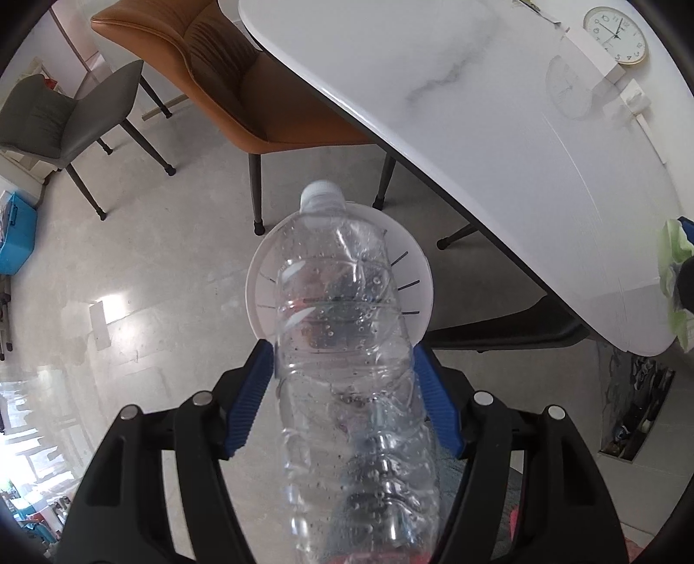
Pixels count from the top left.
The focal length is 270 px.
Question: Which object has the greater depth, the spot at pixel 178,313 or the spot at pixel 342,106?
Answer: Of the two, the spot at pixel 178,313 and the spot at pixel 342,106, the farther is the spot at pixel 178,313.

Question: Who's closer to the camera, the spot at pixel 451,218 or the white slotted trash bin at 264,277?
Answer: Between the spot at pixel 451,218 and the white slotted trash bin at 264,277, the one more in the foreground is the white slotted trash bin at 264,277.

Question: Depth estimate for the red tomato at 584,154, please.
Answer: This photo doesn't show any red tomato.

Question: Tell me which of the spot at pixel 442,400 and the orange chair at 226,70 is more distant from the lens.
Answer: Seen from the camera, of the spot at pixel 442,400 and the orange chair at 226,70 the further one is the orange chair at 226,70.

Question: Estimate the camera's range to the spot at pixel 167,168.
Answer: The distance between the lens and the spot at pixel 167,168 is 875 millimetres.

